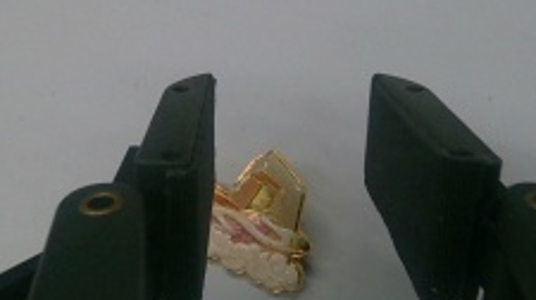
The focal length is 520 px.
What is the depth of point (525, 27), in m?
0.160
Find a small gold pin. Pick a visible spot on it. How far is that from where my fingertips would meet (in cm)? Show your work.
Where the fingertips would meet: at (276, 113), depth ≈ 11.2 cm
Small gold pin: at (263, 232), depth ≈ 12.9 cm
Ahead = object depth - fingertip depth = 12.9 - 11.2 = 1.7 cm
Right of the fingertips ≈ -0.2 cm
Down from the fingertips ≈ 3.1 cm
Distance = √(ahead² + right² + down²) = √(1.7² + (-0.2)² + 3.1²) = 3.5 cm
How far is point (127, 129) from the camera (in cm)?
15.8
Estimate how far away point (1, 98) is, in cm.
17.3
